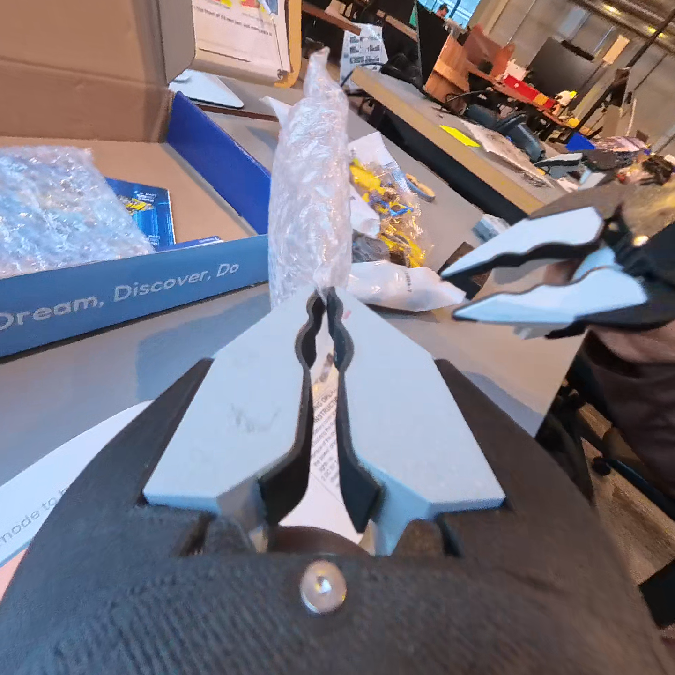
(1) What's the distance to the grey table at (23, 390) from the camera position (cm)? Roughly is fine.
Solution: ~19 centimetres
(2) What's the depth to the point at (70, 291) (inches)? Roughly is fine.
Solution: ~7 inches
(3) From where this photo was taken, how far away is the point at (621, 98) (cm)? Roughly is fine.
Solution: ~263 centimetres
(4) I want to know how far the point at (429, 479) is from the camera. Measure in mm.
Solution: ~69 millimetres
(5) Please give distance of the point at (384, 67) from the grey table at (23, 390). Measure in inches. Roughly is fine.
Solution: ~133 inches
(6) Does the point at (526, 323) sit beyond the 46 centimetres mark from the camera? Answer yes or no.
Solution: No
